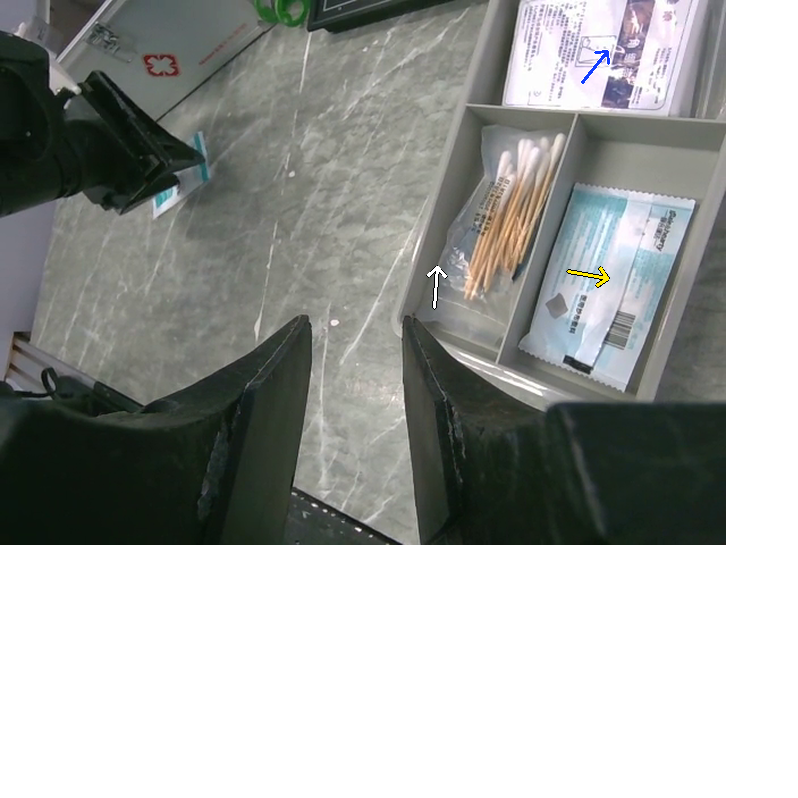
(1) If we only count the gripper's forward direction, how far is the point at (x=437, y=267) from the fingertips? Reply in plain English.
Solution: The forward offset of the point at (x=437, y=267) from the gripper's fingertips along the gripper's pointing direction is 4.0 inches.
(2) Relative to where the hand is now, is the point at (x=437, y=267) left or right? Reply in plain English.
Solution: In the photo, the point at (x=437, y=267) is found to the right of the gripper.
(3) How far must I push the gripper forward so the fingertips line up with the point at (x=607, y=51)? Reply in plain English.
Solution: The point at (x=607, y=51) lies ahead of the gripper tips, along the gripper axis, by 6.2 inches.
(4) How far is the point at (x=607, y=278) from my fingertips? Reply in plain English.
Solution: The straight-line distance between the gripper tips and the point at (x=607, y=278) is 6.4 inches.
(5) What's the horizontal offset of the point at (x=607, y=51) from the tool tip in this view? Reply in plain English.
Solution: Lining my fingers up with the point at (x=607, y=51) takes a sideways move of 5.1 inches right.
